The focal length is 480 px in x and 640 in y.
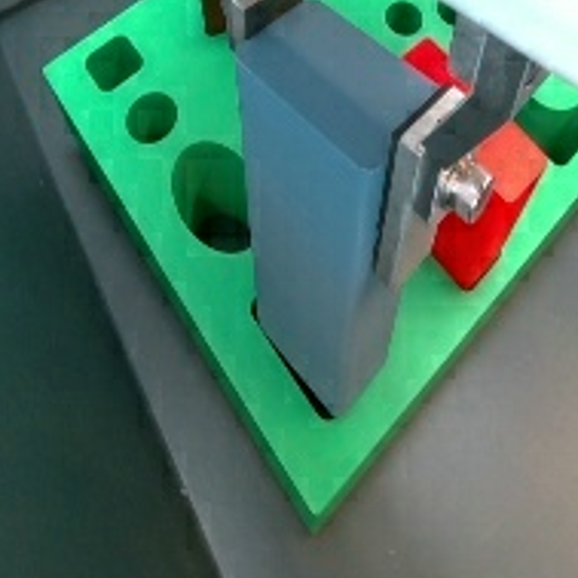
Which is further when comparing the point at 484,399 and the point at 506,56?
the point at 484,399

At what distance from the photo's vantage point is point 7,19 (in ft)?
1.148

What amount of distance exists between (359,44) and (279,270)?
64mm

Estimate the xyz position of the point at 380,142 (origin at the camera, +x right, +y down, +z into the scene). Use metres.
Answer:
(0.023, -0.027, 0.117)

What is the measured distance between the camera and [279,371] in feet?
0.655

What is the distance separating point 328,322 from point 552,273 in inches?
6.81

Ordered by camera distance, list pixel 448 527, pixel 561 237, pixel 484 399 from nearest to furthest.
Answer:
pixel 448 527, pixel 484 399, pixel 561 237

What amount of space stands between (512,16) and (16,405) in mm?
163

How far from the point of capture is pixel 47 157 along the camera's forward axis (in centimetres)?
30.6

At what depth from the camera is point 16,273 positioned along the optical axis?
0.204 meters

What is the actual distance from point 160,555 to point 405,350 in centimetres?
11.6

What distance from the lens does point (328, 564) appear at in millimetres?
219

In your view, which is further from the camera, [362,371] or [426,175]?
[362,371]

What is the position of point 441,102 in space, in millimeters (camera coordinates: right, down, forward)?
(38, -34, 116)

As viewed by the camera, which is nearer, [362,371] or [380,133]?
[380,133]

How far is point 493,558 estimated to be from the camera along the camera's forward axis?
0.218 meters

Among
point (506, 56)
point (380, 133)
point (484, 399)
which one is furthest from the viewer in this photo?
point (484, 399)

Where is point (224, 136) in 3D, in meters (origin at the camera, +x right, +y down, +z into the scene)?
(-0.032, -0.058, 0.244)

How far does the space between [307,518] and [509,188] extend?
0.125 metres

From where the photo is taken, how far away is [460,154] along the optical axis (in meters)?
0.106

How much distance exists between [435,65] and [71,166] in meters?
0.227

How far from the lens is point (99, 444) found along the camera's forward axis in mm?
191

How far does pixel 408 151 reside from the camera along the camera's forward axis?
10.8 cm
